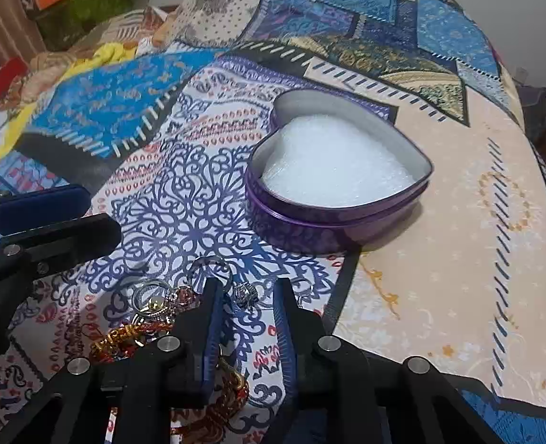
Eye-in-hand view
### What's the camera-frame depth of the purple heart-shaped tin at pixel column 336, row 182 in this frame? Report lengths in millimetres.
140 mm

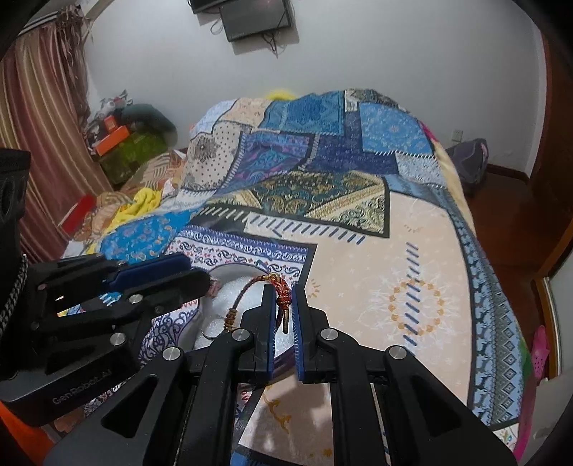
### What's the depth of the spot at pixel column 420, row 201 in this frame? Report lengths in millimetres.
241 mm

